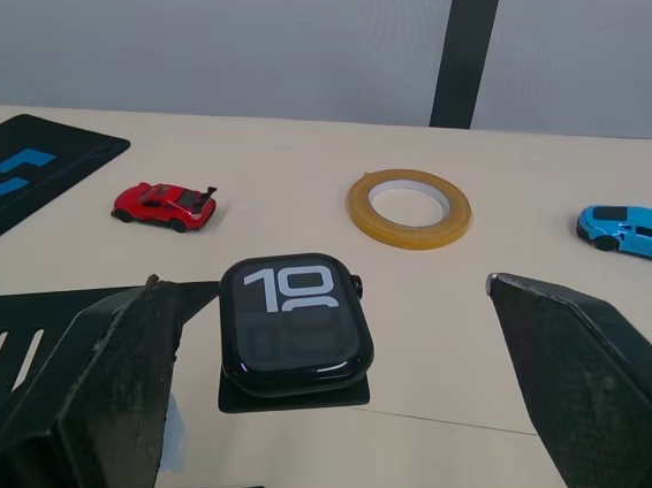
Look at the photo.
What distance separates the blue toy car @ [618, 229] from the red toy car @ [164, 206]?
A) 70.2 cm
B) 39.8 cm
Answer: B
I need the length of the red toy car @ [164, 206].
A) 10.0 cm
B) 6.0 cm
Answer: A
